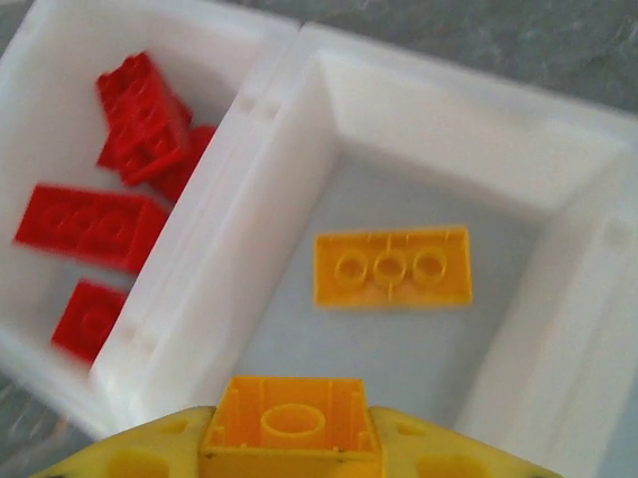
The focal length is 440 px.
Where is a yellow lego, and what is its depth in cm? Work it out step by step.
Position in the image: (399, 268)
Edges: (315, 268), (469, 266)
Apparent span = √((469 − 315)² + (268 − 266)²) = 154 px
Actual span ≈ 6.3 cm
Distance from the camera = focal length × actual span ÷ apparent span = 440 × 6.3 ÷ 154 = 18.0 cm
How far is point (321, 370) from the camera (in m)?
0.204
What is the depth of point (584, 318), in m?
0.116
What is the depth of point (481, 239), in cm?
19.9
